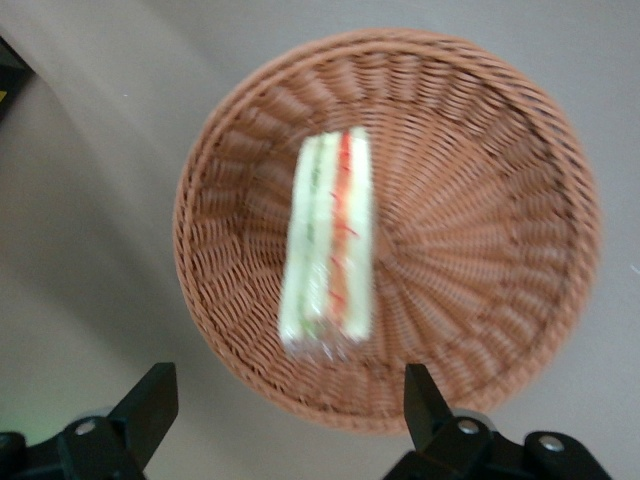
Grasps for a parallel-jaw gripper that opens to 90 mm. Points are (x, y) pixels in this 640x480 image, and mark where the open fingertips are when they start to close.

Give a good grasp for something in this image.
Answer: [[274, 270], [385, 278]]

